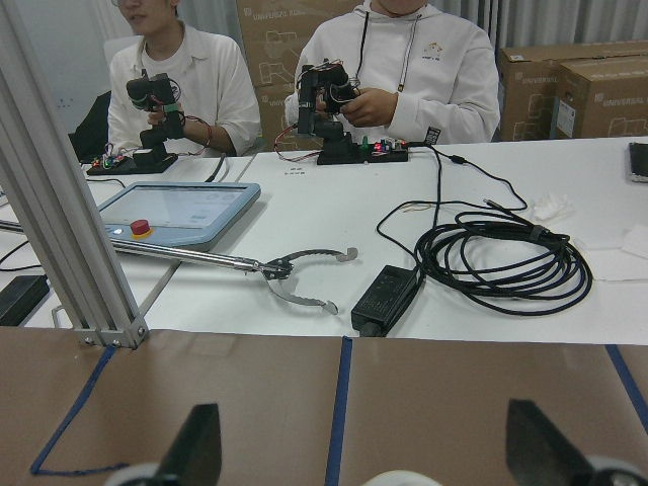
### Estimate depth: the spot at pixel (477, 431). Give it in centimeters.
36.5 cm

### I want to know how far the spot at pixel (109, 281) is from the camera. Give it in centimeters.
43.8 cm

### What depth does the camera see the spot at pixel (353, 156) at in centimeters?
102.1 cm

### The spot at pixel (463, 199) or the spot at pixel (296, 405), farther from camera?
The spot at pixel (463, 199)

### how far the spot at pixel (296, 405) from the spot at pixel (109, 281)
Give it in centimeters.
20.7 cm

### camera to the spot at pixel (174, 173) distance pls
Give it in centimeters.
106.4 cm

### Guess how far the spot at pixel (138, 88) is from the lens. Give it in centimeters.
102.1 cm

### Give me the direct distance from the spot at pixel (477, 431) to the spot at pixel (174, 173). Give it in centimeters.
88.9 cm

